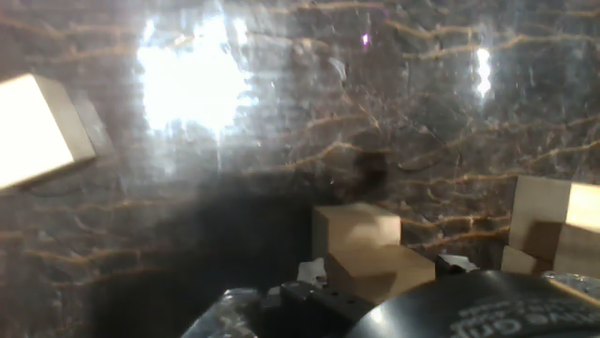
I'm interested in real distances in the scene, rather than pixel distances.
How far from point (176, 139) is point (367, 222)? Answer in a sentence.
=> Point (176, 139) lies at a distance from point (367, 222) of about 14.2 cm.
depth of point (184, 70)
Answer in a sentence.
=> Point (184, 70) is at a depth of 29.2 cm.
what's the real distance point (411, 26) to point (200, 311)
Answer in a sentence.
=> The distance separating point (411, 26) and point (200, 311) is roughly 26.3 cm.
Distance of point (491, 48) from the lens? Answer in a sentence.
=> The camera sees point (491, 48) at a depth of 33.9 cm.
